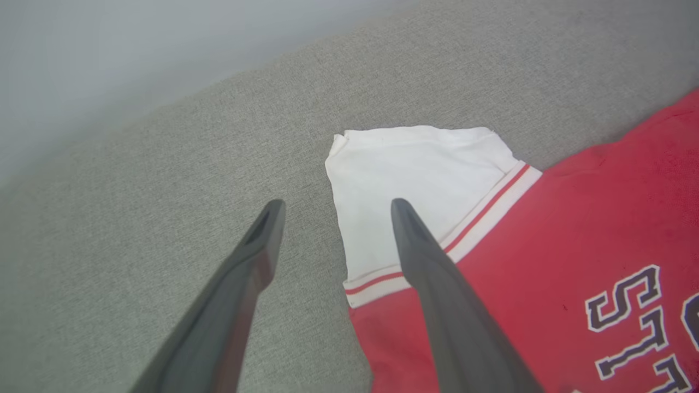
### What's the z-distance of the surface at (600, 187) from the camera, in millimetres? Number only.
209

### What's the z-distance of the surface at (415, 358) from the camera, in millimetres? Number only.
172

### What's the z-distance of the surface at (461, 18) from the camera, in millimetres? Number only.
283

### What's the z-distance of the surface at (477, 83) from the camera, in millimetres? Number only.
248

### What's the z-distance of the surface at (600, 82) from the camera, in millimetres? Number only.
244

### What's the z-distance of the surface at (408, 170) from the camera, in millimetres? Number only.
214

